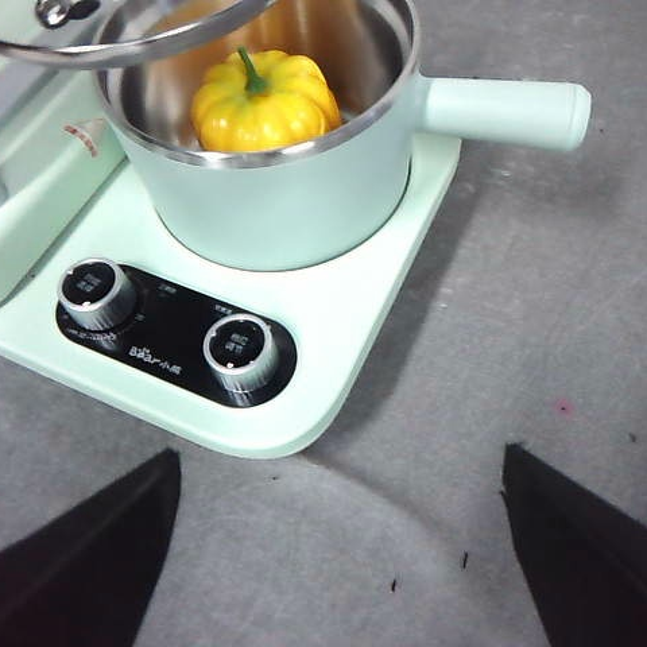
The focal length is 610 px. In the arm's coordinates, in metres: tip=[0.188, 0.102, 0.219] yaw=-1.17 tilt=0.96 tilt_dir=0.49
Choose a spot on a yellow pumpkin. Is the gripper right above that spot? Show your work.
Yellow pumpkin: at (263, 103)
Spot straight below the gripper: (391, 617)
Offset right in the image ≈ -0.052 m
Offset up in the image ≈ 0.226 m
Image right, in the arm's axes = (cos(yaw), sin(yaw)) = (cos(-1.17), sin(-1.17)) = (0.390, -0.921)
Image up, in the arm's axes = (-sin(yaw), cos(yaw)) = (0.921, 0.390)
Move = offset right * image right + offset up * image up = -0.052 * (0.390, -0.921) + 0.226 * (0.921, 0.390) = (0.188, 0.136) m
New position = tip + move = (0.188, 0.102) + (0.188, 0.136) = (0.376, 0.238) m
Distance to move = sqrt(0.188^2 + 0.136^2) = 0.232 m
Lined up (within 0.02 m)? 0.232 >= 0.02, so no
